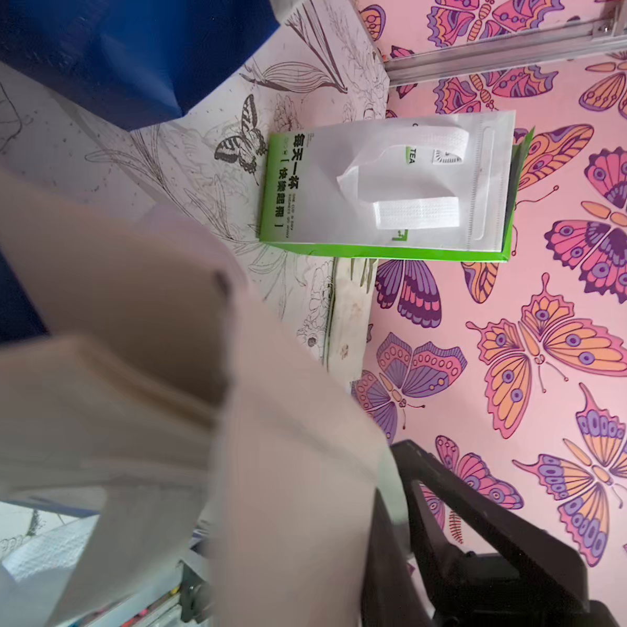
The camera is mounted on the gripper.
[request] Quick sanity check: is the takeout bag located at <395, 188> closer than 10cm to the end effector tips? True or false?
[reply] false
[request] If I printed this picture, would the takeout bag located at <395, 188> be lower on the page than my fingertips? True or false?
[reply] false
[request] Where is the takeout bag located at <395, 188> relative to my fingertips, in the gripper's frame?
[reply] right by 3.4cm, up by 3.2cm, forward by 28.2cm
